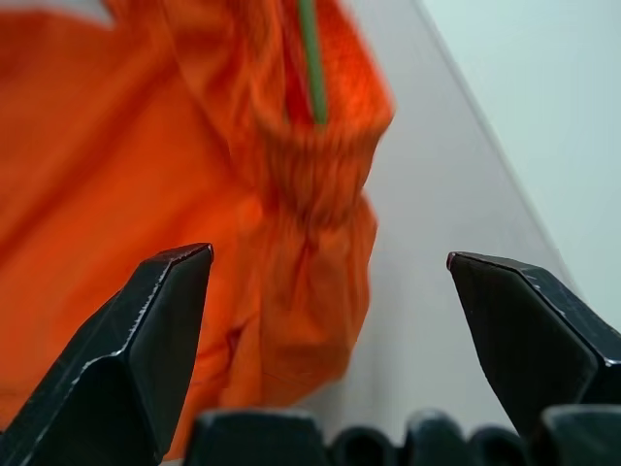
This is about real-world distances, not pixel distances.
Tell me how far it is between the spot at pixel (x=113, y=22) and the spot at pixel (x=126, y=129). Reply in plain English.
=> The distance from the spot at pixel (x=113, y=22) to the spot at pixel (x=126, y=129) is 0.072m.
How far is the spot at pixel (x=529, y=329) from me, looking through this camera? Reply in plain English.
=> Judging by eye, the spot at pixel (x=529, y=329) is 0.070m from the camera.
If I'm looking through this camera, how far away is the spot at pixel (x=533, y=354)? Reply in plain English.
=> The camera is separated from the spot at pixel (x=533, y=354) by 0.069m.
Q: distance between the spot at pixel (x=114, y=173) and the spot at pixel (x=529, y=329)? Reply in plain English.
=> The spot at pixel (x=114, y=173) and the spot at pixel (x=529, y=329) sit about 0.204m from each other.
Measured from the camera, is the spot at pixel (x=524, y=181) farther than the spot at pixel (x=113, y=22)?
=> Yep
From this vantage point, how far off is the spot at pixel (x=142, y=32)? Reply in plain English.
=> Along the camera's viewing axis, the spot at pixel (x=142, y=32) is 0.222m out.
Need depth of the spot at pixel (x=114, y=173) from the camera. Reply in plain English.
=> Looking through the camera, the spot at pixel (x=114, y=173) is about 0.206m away.
